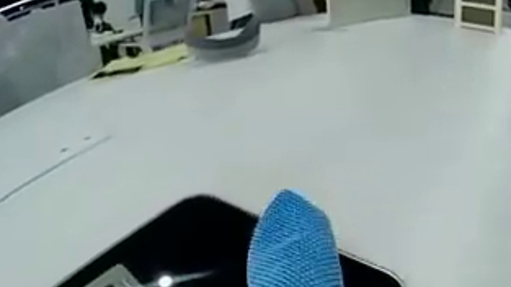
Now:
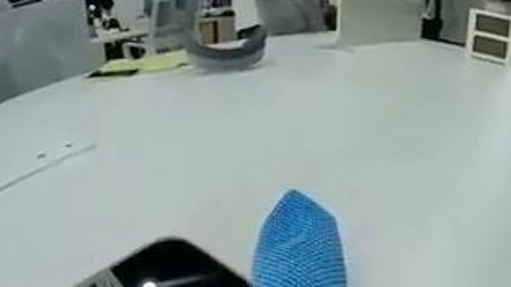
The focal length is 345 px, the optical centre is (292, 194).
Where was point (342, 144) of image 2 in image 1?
[335, 114]
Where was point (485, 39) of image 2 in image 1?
[473, 9]
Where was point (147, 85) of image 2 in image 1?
[149, 81]
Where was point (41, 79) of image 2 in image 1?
[44, 86]
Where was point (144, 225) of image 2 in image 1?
[165, 196]
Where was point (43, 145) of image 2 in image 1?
[59, 143]
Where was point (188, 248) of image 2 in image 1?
[206, 207]
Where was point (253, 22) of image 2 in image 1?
[245, 11]
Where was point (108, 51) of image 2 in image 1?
[104, 53]
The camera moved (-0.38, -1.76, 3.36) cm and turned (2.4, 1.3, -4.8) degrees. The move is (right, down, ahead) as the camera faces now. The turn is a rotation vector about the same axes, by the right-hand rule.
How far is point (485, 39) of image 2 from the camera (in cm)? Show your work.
In image 1: (473, 9)
Lens distortion: too large to triangulate
Depth ≈ 102.3 cm
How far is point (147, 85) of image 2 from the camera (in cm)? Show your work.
In image 1: (149, 81)
Lens distortion: too large to triangulate
Depth ≈ 56.9 cm
